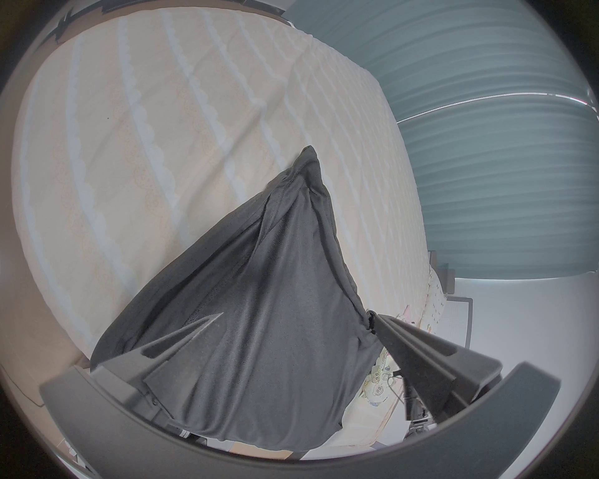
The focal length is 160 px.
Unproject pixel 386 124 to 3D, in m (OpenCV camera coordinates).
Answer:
(0.415, -0.543, 0.607)

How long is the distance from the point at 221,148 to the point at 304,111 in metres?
0.185

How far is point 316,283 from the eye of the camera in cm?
23.9

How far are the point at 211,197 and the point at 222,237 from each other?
44 mm

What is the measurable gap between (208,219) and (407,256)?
763 mm

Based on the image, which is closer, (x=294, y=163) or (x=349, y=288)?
(x=294, y=163)

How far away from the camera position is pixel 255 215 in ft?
0.594

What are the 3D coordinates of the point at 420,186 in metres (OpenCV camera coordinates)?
(1.090, -0.472, 1.196)

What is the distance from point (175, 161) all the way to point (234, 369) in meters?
0.235

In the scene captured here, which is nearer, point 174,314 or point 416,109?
point 174,314

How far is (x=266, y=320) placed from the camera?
18.2cm

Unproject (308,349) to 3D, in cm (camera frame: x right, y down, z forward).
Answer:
(1.6, 17.8, 22.9)

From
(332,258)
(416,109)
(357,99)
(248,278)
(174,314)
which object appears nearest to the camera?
(174,314)

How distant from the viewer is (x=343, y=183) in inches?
12.11

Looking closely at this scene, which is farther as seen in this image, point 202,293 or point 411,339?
point 202,293

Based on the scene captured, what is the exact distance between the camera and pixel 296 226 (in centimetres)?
21.4

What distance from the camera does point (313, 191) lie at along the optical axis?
0.230 meters

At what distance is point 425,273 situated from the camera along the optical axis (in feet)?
3.342

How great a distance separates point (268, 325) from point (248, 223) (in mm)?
126

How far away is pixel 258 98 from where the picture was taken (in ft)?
0.609

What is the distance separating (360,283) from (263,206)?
27.1cm

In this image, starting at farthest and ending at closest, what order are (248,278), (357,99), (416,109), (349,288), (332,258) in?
(416,109), (357,99), (349,288), (332,258), (248,278)

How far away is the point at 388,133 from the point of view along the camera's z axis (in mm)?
599
